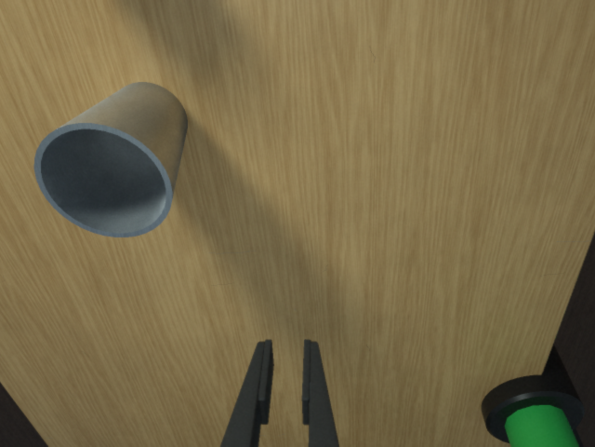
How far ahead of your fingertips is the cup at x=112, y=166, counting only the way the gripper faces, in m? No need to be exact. 0.15 m
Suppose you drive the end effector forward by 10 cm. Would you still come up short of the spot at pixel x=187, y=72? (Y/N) Y
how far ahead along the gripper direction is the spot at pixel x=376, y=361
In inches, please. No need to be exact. 7 in
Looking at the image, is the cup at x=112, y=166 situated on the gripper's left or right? Left
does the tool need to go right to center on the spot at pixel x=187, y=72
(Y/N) N
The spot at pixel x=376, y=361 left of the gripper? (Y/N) N
